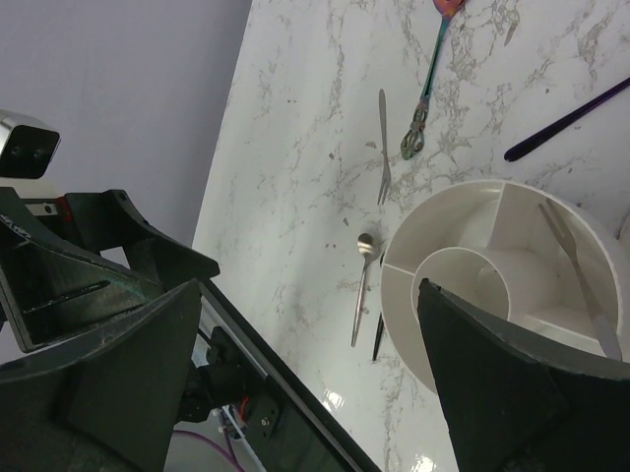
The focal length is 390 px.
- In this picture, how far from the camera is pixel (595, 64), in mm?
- Approx. 278 mm
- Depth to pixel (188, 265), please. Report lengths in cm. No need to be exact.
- Approx. 32 cm
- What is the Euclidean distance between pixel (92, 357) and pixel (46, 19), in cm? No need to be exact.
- Approx. 63 cm
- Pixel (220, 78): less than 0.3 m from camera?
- No
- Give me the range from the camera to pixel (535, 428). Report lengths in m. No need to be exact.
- Approx. 0.07 m
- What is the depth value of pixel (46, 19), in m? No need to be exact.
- Approx. 0.52 m
